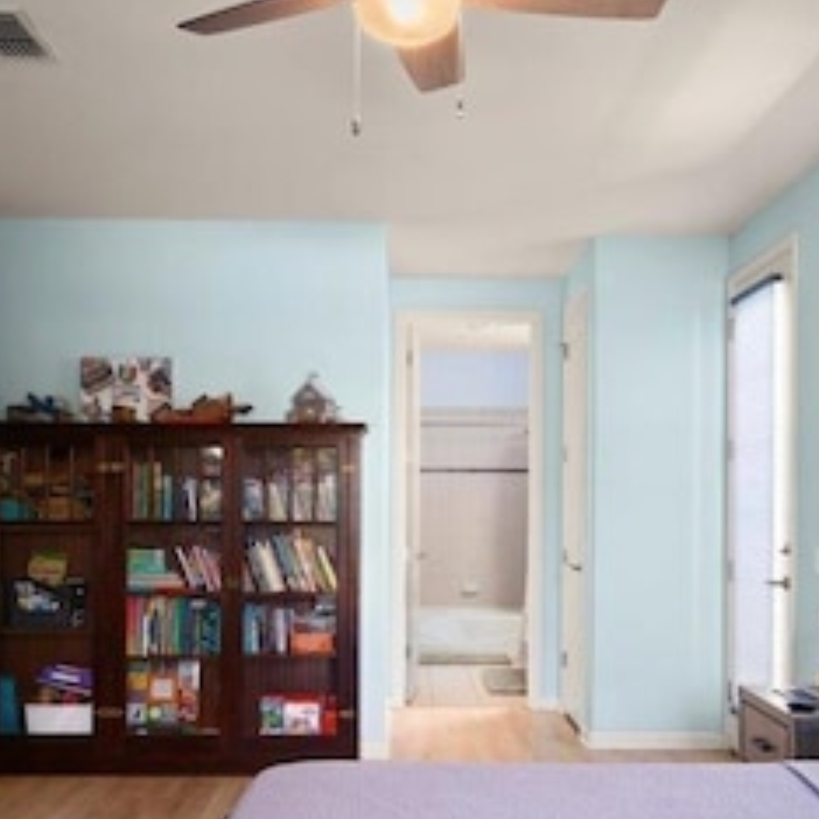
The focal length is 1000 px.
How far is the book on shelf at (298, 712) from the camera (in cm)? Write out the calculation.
Endpoints: (256, 715), (340, 715)
Real size ~ 38.3 cm
Size in pixels = 340 - 256 = 84 px
Distance = focal length * real size / size in pixels = 1000 * 38.3 / 84 = 456.0 cm
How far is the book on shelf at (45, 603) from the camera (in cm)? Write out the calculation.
Endpoints: (4, 600), (86, 605)
Real size ~ 37.3 cm
Size in pixels = sqrt((86 - 4)**2 + (605 - 600)**2) = 82 px
Distance = focal length * real size / size in pixels = 1000 * 37.3 / 82 = 454.9 cm
